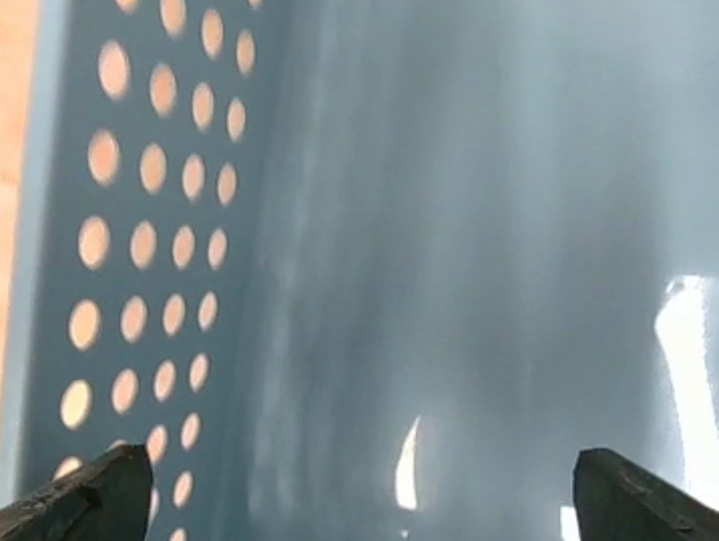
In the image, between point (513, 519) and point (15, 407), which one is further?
point (513, 519)

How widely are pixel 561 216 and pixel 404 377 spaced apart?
5.5cm

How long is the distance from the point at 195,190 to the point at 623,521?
0.361 ft

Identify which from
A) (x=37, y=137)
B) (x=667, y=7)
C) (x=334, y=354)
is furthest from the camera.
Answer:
(x=334, y=354)

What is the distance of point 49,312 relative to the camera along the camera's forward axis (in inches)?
5.22

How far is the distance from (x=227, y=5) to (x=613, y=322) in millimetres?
112

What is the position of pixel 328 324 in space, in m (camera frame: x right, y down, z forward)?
(-0.008, 0.014, 0.204)

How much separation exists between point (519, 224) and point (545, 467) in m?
0.06

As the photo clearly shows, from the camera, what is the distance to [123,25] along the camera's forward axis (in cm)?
14.0

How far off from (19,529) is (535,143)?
14.0 cm

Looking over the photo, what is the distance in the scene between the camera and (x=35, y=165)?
0.419ft

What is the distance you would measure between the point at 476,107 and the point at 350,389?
0.08 metres

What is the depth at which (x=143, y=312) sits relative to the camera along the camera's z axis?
161mm

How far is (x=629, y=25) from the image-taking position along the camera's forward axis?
0.18 meters

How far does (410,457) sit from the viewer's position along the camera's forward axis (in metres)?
0.20

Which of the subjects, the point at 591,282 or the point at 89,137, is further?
the point at 591,282

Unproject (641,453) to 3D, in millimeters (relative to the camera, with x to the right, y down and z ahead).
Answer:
(69, 44, 186)

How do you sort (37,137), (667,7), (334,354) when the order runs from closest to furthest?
(37,137) < (667,7) < (334,354)

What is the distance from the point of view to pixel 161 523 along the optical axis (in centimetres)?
18.5

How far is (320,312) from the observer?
20.5 centimetres

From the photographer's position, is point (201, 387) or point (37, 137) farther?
point (201, 387)

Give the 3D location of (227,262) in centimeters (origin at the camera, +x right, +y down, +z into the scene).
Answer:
(-3.2, -0.2, 19.5)

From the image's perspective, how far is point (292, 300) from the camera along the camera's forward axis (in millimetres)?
207
